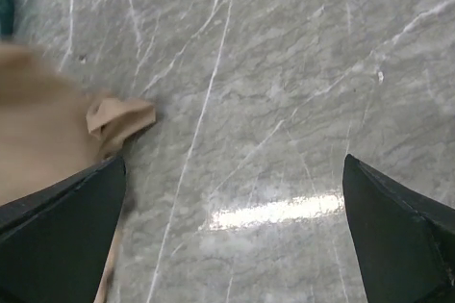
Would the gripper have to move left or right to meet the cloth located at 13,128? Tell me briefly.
Left, that's it.
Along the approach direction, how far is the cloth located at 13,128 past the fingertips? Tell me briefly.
About 0.107 m, forward only.
